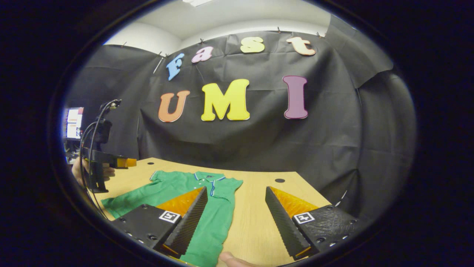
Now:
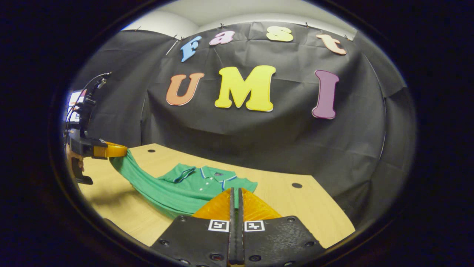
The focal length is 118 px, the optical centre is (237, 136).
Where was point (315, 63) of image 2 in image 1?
[284, 69]
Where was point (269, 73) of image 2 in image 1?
[244, 86]
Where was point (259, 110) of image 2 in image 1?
[238, 120]
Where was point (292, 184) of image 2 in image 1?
[276, 180]
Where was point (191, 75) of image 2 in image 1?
[178, 93]
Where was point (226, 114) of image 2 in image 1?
[211, 125]
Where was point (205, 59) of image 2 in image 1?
[189, 77]
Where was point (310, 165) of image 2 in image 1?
[292, 162]
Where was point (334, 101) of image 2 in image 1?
[305, 102]
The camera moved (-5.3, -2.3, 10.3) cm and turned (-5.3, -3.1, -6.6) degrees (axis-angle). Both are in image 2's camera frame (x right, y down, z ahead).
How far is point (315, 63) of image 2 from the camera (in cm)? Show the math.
Same point in image 1: (284, 69)
Lens distortion: too large to triangulate
Estimated depth: about 44.7 cm
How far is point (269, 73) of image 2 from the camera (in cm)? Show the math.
Same point in image 1: (244, 86)
Lens distortion: too large to triangulate
Estimated depth: about 55.6 cm
